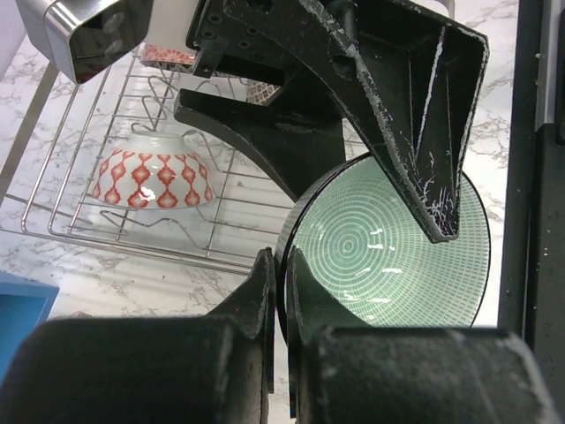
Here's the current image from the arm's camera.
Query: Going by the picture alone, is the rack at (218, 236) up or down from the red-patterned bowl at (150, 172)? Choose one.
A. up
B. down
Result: B. down
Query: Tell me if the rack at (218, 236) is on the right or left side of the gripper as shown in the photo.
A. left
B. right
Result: A. left
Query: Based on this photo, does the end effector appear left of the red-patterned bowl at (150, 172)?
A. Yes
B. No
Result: B. No
